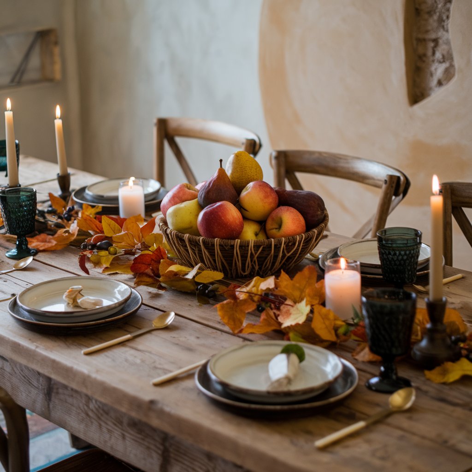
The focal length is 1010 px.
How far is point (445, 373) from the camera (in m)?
1.717
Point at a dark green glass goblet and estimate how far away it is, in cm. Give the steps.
Location: (388, 332)
Edges: (387, 392), (389, 288)
Size in pixels = sqrt((389 - 387)^2 + (392 - 288)^2) = 104 px
True size ≈ 17.2 cm
Distance from the camera = focal length * true size / size in pixels = 1010 * 17.2 / 104 = 167.0 cm
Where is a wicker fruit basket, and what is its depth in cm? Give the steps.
Location: (242, 251)
Edges: (172, 250), (310, 251)
Size in pixels = sqrt((310 - 172)^2 + (251 - 250)^2) = 138 px
True size ≈ 29.7 cm
Distance from the camera = focal length * true size / size in pixels = 1010 * 29.7 / 138 = 217.4 cm
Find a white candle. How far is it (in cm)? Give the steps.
Location: (436, 243)
Edges: (436, 176), (436, 299)
Size in pixels = 299 - 176 = 123 px
True size ≈ 20.5 cm
Distance from the camera = focal length * true size / size in pixels = 1010 * 20.5 / 123 = 168.3 cm
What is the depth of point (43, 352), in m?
1.842
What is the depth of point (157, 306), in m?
2.072
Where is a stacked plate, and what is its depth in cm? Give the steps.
Location: (253, 379)
Edges: (195, 377), (356, 380)
Size in pixels = sqrt((356 - 195)^2 + (380 - 377)^2) = 161 px
True size ≈ 26.9 cm
Distance from the camera = focal length * true size / size in pixels = 1010 * 26.9 / 161 = 168.8 cm
